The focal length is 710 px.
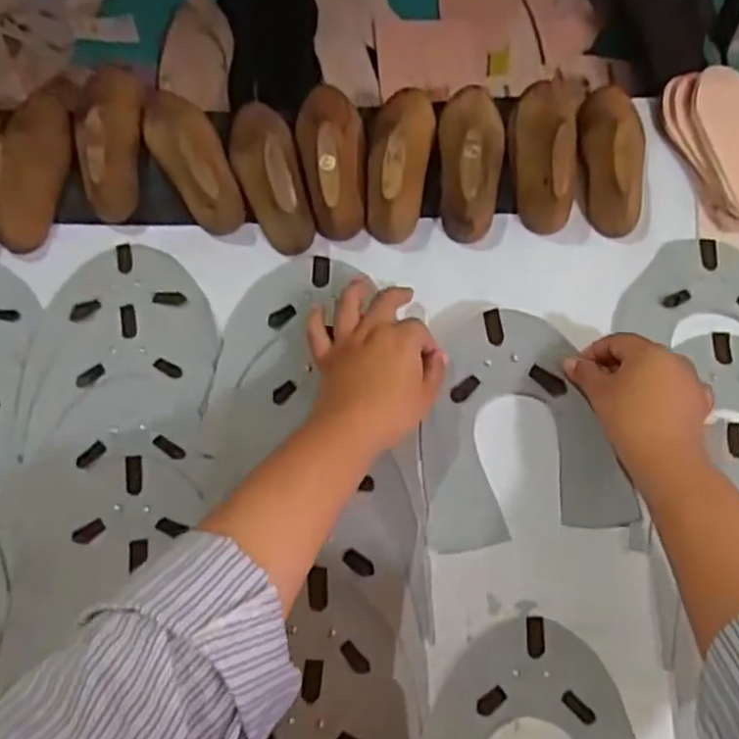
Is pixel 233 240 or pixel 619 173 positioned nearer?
pixel 619 173

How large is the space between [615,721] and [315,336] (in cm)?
31.7

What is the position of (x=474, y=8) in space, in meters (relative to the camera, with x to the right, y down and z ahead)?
(0.122, -0.409, 0.860)

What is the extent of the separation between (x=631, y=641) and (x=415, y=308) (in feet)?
0.925

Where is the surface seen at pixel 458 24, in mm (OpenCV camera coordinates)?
(102, -386, 849)

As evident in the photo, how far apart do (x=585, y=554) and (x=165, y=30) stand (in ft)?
2.426

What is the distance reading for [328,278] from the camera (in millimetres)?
561

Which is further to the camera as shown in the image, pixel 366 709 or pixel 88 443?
pixel 88 443

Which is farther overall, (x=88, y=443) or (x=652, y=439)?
(x=88, y=443)

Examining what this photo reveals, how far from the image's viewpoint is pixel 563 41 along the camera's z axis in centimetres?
82.9

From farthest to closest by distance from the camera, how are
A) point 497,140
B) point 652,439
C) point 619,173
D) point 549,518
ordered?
point 497,140 > point 619,173 > point 549,518 > point 652,439

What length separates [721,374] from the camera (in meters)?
0.512

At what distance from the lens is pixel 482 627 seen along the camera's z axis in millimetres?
447

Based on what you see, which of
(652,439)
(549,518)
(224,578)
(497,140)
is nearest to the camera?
(224,578)

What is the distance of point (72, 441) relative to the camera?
510 mm

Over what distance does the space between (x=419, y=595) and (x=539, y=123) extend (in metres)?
0.367

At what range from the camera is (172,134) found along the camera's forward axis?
56.1 centimetres

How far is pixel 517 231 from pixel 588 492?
21.7 cm

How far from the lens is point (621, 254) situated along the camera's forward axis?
555mm

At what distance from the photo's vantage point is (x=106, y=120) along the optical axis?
1.851 ft

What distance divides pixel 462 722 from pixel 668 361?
261 mm

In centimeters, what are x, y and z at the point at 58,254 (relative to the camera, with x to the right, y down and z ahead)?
(-24.3, -8.8, 58.1)

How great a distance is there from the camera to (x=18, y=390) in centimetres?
52.8
